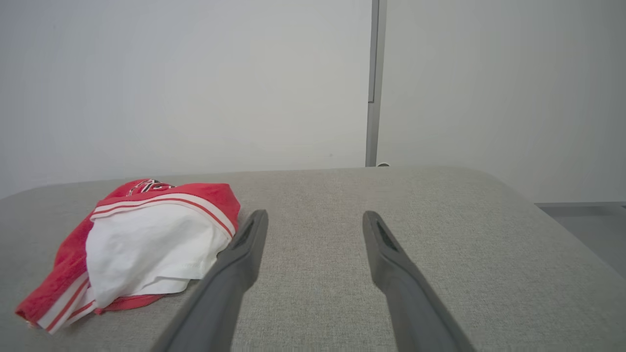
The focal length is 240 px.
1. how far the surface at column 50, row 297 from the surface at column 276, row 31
585 mm
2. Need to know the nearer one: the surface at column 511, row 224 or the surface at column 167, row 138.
the surface at column 511, row 224
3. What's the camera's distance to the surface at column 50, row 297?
194 mm
